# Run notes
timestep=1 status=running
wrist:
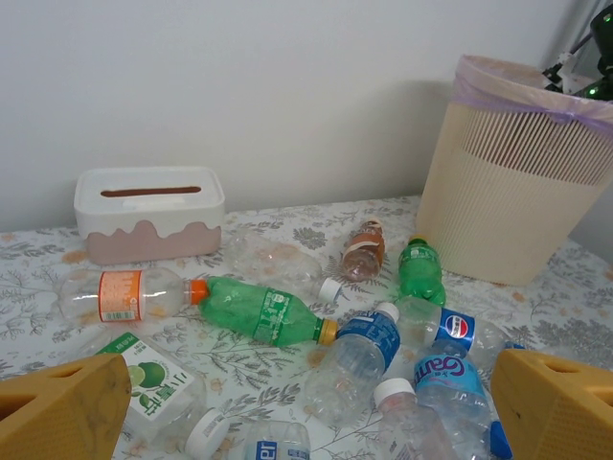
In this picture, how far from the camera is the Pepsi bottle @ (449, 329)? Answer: ~0.444 meters
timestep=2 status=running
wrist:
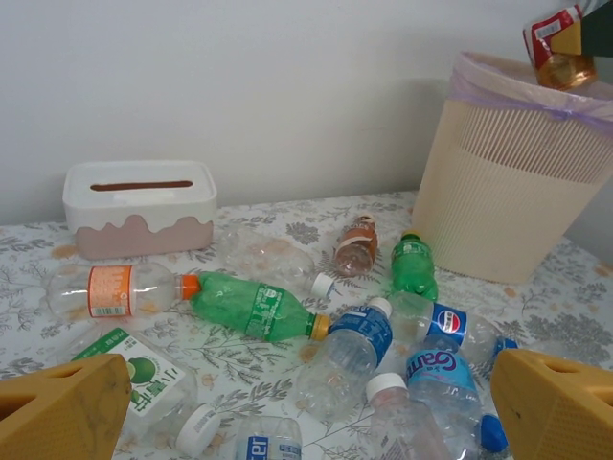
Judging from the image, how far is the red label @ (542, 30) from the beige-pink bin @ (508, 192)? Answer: ~0.201 meters
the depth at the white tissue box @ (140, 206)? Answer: ~0.478 meters
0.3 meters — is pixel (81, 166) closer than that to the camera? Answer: no
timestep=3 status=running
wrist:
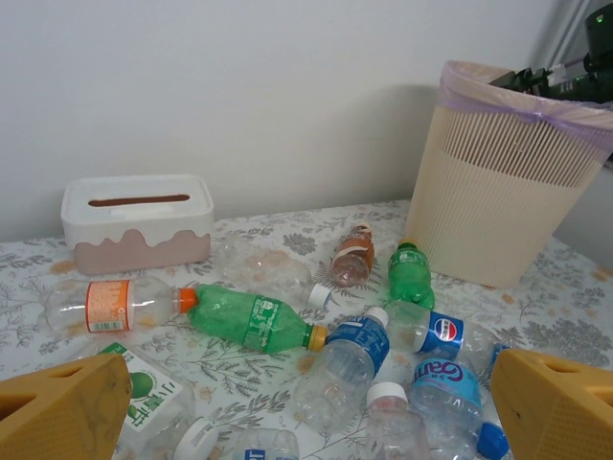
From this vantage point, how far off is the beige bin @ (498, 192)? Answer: ~0.524 meters
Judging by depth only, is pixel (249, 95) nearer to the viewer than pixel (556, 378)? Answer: no
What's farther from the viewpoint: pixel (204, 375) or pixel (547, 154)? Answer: pixel (547, 154)
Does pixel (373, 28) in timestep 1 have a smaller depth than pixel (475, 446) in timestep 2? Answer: no
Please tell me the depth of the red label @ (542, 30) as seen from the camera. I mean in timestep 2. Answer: ~0.445 meters
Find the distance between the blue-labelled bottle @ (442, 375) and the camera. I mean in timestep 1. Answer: ~0.392 meters
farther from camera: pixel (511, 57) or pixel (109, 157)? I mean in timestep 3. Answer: pixel (511, 57)
